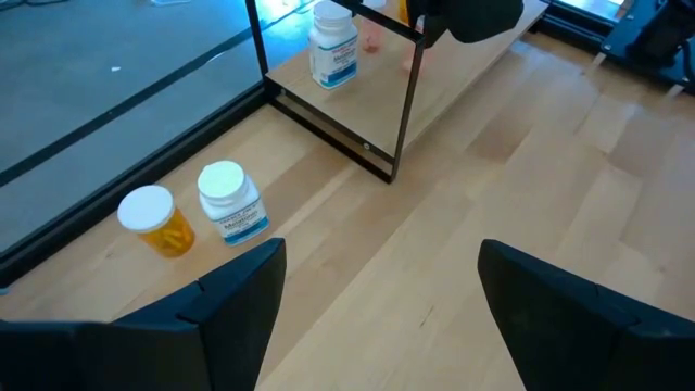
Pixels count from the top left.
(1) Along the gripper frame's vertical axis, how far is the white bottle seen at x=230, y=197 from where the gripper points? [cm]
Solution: You'd move 4.4 centimetres down.
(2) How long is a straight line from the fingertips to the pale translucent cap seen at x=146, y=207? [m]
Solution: roughly 0.265 metres
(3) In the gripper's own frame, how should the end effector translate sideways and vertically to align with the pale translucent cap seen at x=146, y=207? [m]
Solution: Move 0.186 metres left and 0.054 metres down.
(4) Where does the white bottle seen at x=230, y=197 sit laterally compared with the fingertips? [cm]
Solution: Just about 11.1 centimetres left.
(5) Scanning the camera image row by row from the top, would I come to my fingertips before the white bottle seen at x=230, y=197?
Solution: No.
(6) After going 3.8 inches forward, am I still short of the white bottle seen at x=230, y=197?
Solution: Yes
